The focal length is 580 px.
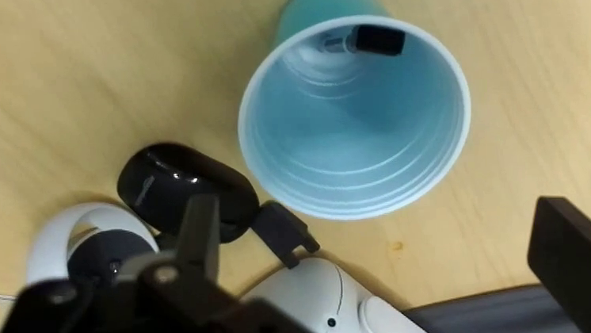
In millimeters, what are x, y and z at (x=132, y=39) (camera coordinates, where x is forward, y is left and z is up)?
(328, 94, 73)

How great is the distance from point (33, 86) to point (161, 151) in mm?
84

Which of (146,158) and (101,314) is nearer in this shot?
(101,314)

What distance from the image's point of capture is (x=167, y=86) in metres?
0.34

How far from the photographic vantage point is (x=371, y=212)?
261 millimetres

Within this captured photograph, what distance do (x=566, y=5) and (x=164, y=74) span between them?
0.23 metres

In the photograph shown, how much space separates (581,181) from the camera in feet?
1.32

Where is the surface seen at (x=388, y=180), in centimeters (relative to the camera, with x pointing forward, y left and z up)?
(26.6, -4.2, -0.6)

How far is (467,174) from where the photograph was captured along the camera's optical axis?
0.40 metres

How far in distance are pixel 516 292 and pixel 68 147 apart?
1.116 ft

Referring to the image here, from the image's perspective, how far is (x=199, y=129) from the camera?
362 millimetres

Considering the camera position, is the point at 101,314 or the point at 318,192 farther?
the point at 318,192

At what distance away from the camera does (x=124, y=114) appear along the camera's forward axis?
353 millimetres

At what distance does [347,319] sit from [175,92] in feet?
0.58

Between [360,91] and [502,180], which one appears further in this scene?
[502,180]

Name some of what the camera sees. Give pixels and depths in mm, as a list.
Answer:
- cup (367, 149): 288 mm

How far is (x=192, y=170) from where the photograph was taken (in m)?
0.35

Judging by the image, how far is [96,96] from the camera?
0.34 meters
